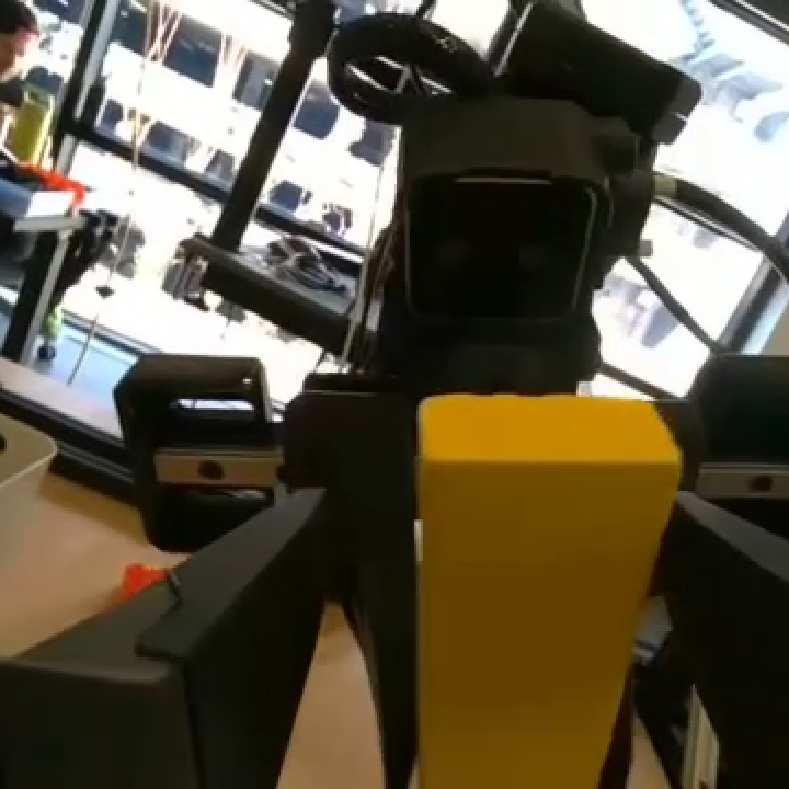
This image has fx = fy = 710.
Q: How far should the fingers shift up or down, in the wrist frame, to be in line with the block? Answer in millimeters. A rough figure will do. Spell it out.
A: down four millimetres
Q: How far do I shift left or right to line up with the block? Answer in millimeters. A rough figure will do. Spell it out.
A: right eight millimetres
